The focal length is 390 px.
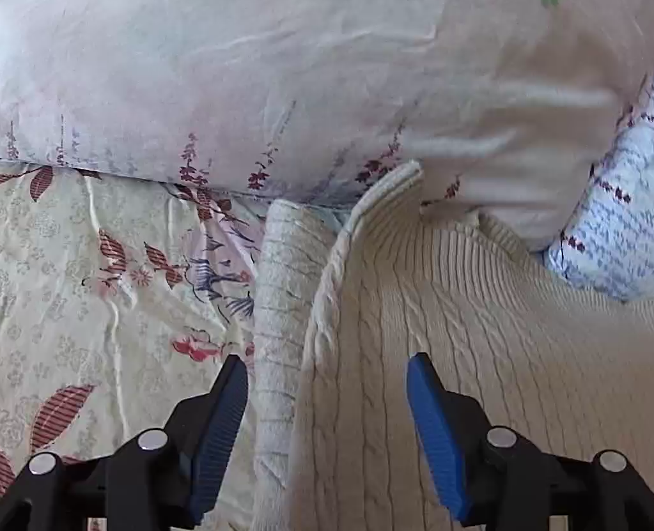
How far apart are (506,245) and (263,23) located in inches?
9.06

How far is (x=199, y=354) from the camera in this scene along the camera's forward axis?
0.520ft

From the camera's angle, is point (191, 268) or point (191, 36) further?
point (191, 268)

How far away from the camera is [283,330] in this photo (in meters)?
0.157

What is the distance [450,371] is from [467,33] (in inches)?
6.48

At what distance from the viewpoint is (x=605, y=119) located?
24.6 centimetres

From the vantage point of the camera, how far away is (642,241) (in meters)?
0.293

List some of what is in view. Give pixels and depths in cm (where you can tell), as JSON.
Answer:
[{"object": "cream cable-knit sweater", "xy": [498, 356]}, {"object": "folded sleeve", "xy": [278, 337], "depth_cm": 15.5}]

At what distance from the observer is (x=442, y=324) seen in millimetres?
195

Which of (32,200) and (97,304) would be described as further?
(32,200)

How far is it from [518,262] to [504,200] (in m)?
0.066

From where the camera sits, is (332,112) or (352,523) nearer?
(352,523)

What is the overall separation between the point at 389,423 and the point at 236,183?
0.150 m

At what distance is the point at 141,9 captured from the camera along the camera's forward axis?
0.427 feet

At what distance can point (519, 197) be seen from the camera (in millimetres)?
254

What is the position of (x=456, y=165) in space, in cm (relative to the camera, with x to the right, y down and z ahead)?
(7.7, -6.0, 22.1)

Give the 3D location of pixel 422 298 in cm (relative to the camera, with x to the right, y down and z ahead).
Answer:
(5.0, 1.8, 20.4)

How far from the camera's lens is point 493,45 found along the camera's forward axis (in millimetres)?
166
